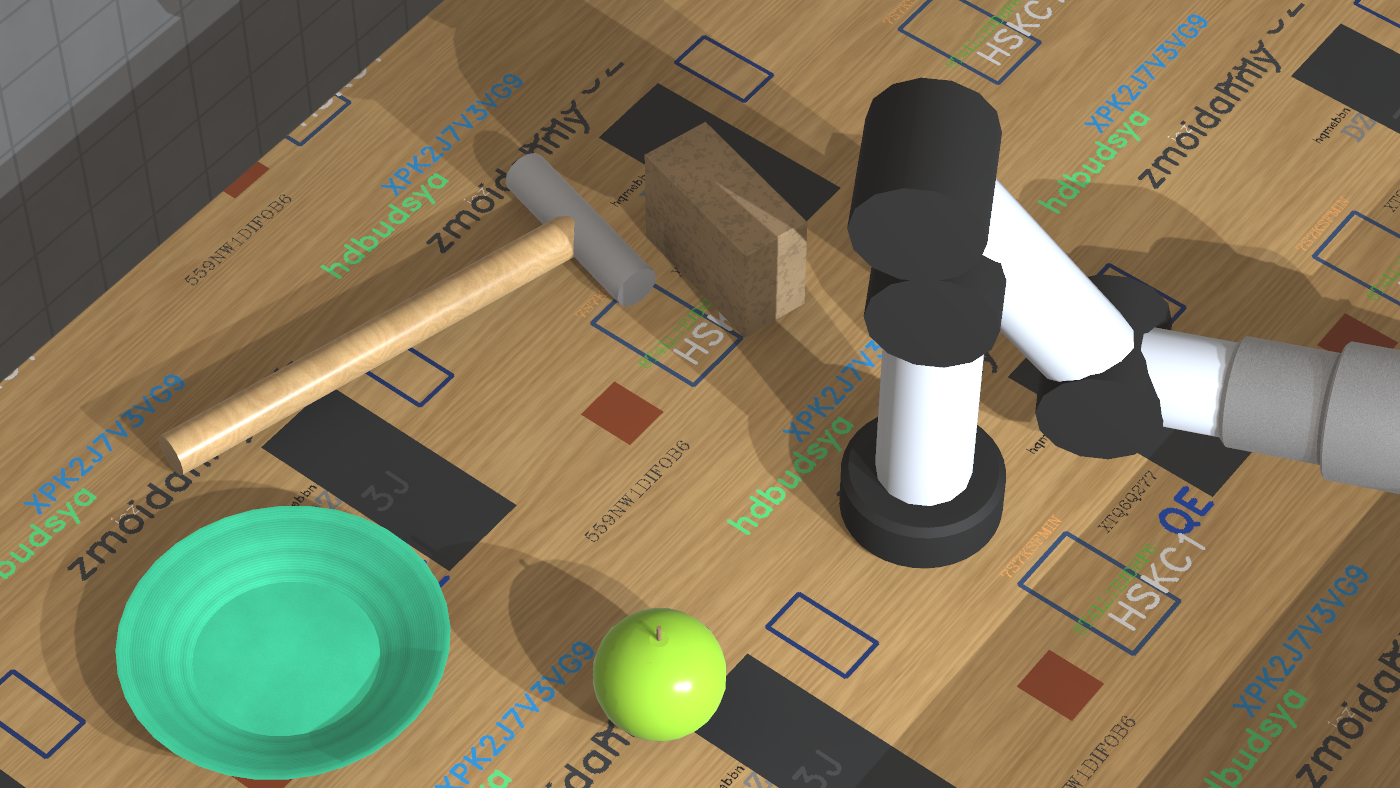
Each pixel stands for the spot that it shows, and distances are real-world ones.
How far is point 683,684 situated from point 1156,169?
48.9cm

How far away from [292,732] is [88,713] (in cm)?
10.8

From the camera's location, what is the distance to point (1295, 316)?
2.073 m

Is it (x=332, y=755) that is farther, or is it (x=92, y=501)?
(x=92, y=501)

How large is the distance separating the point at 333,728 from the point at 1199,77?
67.6 centimetres

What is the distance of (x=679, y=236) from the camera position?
6.789 ft

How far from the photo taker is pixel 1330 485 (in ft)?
6.555

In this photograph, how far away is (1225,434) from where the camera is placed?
6.326 ft

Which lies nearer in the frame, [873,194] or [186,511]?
[873,194]

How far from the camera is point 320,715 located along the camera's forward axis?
1898 mm

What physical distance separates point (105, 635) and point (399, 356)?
24.0 cm

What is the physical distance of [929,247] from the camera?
1768 millimetres

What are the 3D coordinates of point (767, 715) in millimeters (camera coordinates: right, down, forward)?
(35, 167, 1903)

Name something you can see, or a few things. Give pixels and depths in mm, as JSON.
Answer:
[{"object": "hammer", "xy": [427, 313], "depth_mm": 2043}, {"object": "box", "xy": [725, 229], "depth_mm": 2019}]

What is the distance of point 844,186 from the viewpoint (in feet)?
7.003

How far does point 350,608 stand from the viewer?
1941 mm

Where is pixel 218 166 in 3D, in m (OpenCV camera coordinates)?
(-0.318, -0.150, 2.422)
